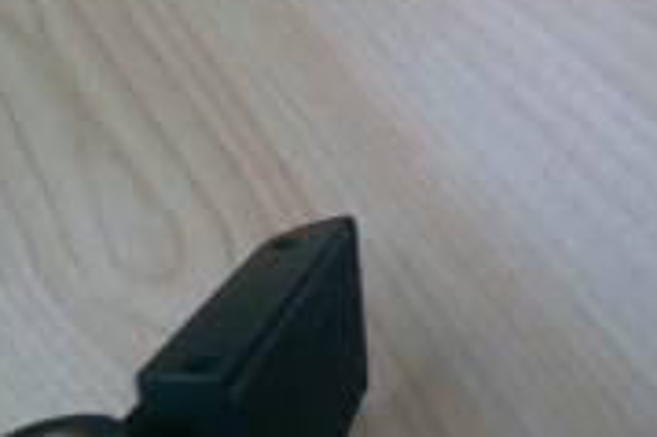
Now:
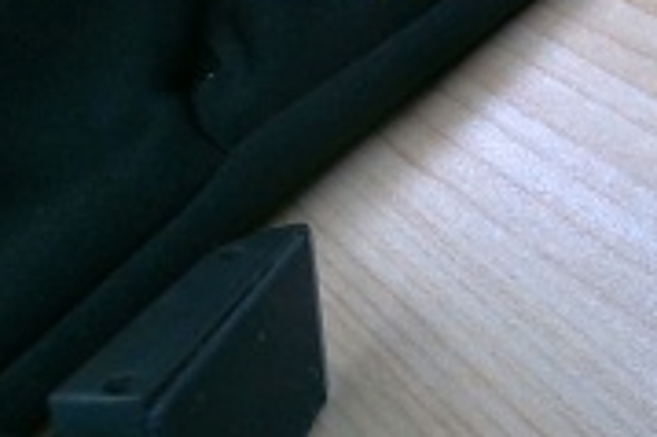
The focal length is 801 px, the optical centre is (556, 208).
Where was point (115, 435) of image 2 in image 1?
on the gripper
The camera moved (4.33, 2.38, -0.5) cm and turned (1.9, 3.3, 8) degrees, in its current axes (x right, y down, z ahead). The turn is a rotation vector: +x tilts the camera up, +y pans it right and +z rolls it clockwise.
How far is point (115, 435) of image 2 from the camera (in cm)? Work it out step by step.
Same point in image 1: it moves with the camera, so can't triangulate
Depth by eye ≈ 5.8 cm
